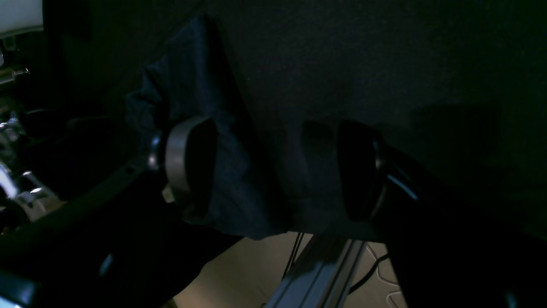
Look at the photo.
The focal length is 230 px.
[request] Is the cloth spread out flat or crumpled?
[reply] The cloth is crumpled and bunched up rather than spread out flat.
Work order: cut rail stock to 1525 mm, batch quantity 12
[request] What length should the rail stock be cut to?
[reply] 1525 mm
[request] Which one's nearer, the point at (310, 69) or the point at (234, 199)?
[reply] It looks like the point at (310, 69) is nearer.
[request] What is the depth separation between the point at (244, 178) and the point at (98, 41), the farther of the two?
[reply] Close to 0.108 m.
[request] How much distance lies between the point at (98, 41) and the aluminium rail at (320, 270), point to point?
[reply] They're about 0.449 m apart.
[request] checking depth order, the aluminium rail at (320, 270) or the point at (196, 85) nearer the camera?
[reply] Pretty sure it's the point at (196, 85).
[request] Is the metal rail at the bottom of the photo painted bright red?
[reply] No, the rail is a silvery grey metal colour.
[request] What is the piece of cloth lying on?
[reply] A dark tabletop
